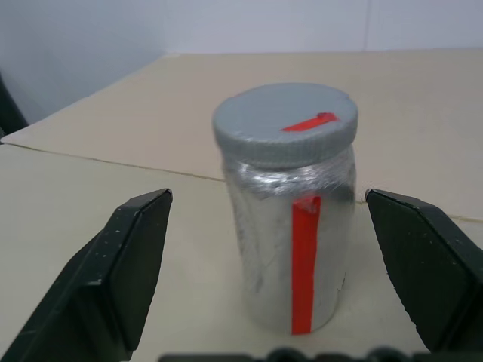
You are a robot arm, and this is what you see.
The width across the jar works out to 4.4 cm.
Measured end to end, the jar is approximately 10.8 cm.
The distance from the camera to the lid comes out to 9.5 cm.
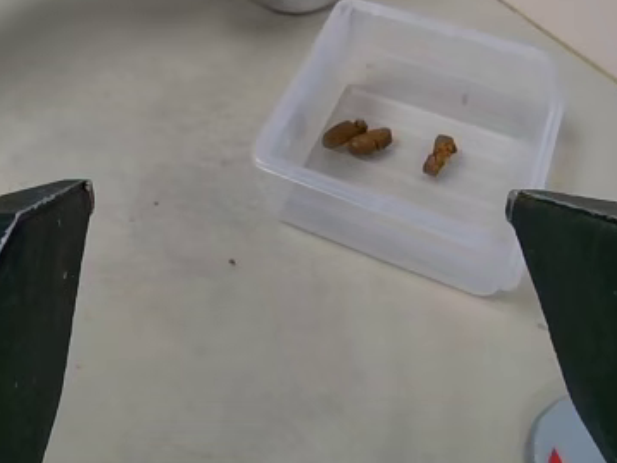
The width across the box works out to 11.5 cm.
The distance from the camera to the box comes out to 30.7 cm.
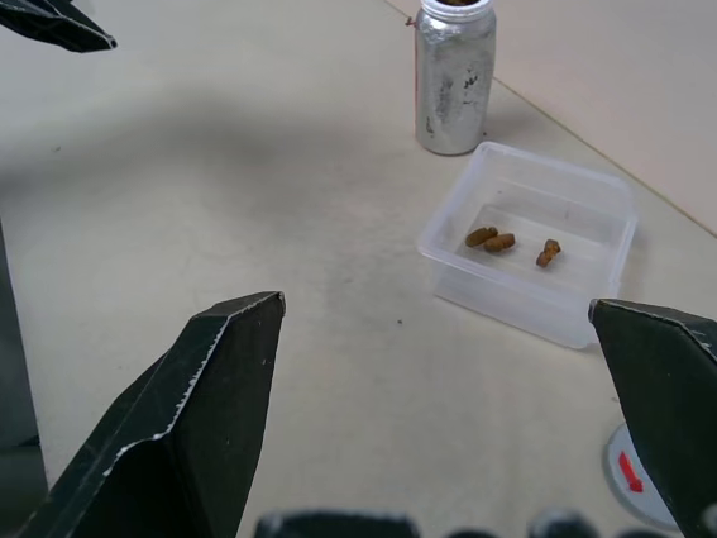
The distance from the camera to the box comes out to 32.0 cm.
